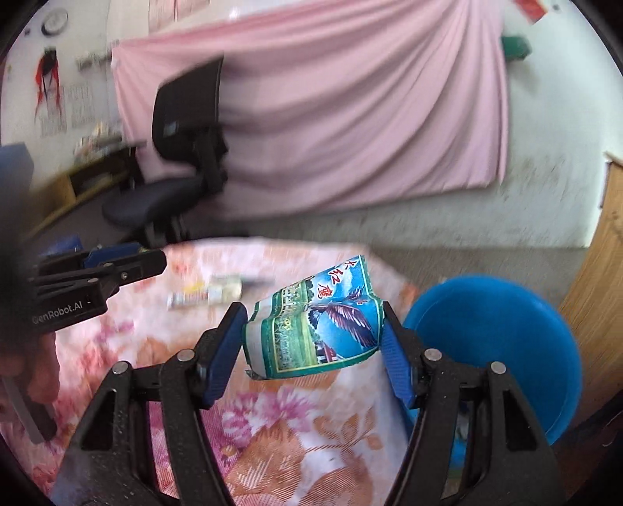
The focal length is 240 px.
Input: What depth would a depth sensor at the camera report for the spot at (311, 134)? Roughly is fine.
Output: About 901 mm
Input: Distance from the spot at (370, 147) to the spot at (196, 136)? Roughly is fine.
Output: About 657 mm
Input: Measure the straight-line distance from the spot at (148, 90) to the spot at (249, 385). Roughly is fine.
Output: About 1320 mm
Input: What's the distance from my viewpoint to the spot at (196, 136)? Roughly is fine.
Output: About 611 mm
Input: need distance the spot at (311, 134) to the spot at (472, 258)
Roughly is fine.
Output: About 997 mm
